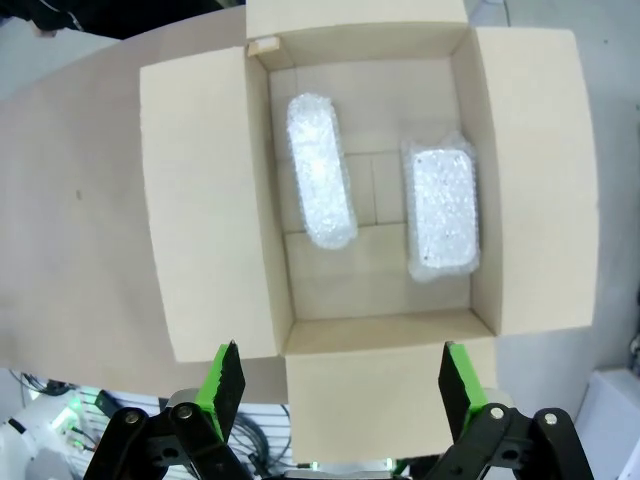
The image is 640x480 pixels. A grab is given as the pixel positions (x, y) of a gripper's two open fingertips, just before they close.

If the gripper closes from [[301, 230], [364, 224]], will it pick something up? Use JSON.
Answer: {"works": false, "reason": "off_balance"}

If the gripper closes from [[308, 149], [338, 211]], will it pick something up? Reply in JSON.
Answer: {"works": false, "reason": "too_narrow"}

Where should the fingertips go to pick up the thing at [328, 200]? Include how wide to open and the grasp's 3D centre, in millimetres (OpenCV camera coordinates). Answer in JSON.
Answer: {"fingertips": [[290, 178], [354, 165]], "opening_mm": 75, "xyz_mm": [2, -87, 412]}

